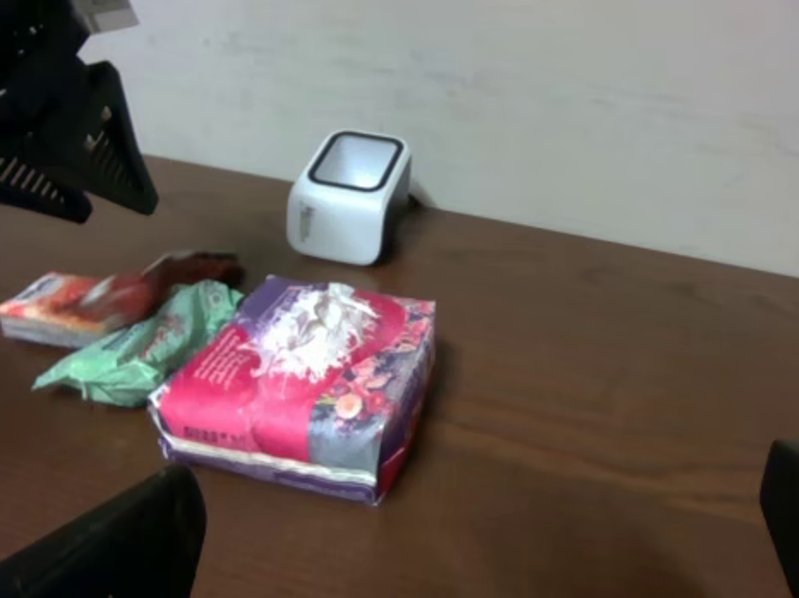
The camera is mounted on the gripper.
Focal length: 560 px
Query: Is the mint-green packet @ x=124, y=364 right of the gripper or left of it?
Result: left
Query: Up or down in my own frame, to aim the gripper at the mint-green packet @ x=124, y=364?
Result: down
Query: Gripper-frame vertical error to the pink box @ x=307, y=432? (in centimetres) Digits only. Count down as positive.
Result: 9.2
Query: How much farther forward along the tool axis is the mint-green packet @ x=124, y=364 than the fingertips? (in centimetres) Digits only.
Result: 19.1
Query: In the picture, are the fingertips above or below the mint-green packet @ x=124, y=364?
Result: Below
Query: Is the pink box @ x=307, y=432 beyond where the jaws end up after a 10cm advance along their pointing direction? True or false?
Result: True
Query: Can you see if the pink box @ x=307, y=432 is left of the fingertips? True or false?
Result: True
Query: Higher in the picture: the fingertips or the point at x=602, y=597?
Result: The fingertips
